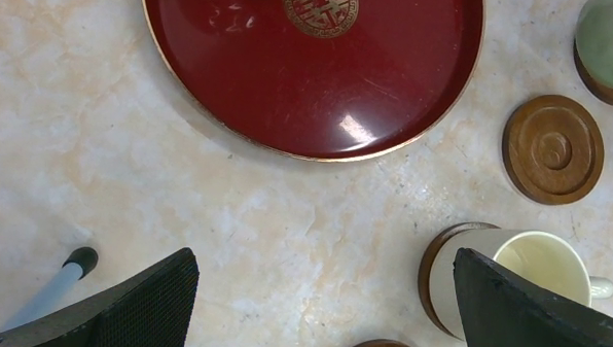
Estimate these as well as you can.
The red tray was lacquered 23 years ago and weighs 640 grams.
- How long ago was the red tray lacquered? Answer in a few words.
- 23 years ago
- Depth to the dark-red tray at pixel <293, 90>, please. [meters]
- about 0.396m
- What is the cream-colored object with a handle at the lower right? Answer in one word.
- Mug
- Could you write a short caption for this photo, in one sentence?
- A glossy red tray with a gold emblem sits on a marbled surface near some wooden coasters.
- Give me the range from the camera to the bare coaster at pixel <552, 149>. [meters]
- about 0.433m
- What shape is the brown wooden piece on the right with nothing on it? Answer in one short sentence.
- It is round.
